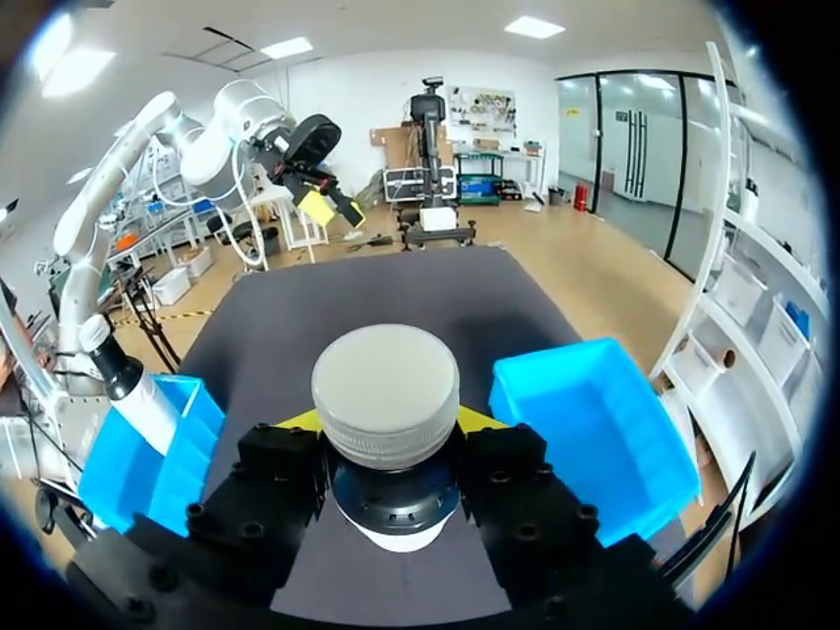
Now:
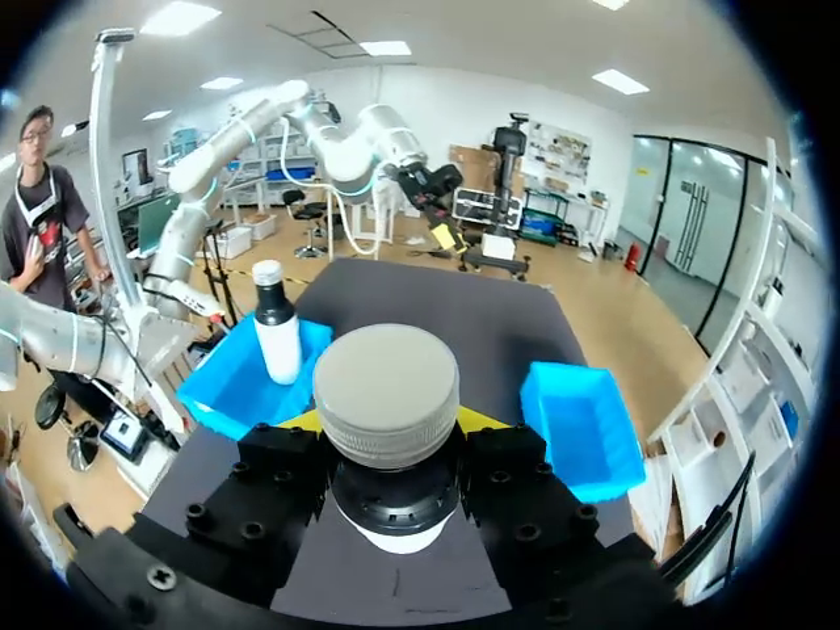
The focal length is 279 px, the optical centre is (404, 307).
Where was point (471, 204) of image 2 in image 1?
[402, 183]
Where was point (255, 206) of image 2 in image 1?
[188, 243]
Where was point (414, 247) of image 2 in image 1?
[352, 242]
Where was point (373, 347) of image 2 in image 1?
moved
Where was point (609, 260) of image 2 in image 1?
[557, 205]
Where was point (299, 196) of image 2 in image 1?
[224, 220]
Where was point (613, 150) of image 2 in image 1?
[538, 97]
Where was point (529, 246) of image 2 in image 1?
[471, 210]
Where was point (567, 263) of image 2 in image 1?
[515, 218]
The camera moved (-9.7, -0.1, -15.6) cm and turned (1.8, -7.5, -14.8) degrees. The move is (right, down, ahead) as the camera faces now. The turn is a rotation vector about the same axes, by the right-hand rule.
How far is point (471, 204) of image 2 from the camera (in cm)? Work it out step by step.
In image 1: (402, 183)
Lens distortion: too large to triangulate
Depth ≈ 344.5 cm
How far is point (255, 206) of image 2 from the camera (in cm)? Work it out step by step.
In image 1: (188, 243)
Lens distortion: too large to triangulate
Depth ≈ 402.4 cm
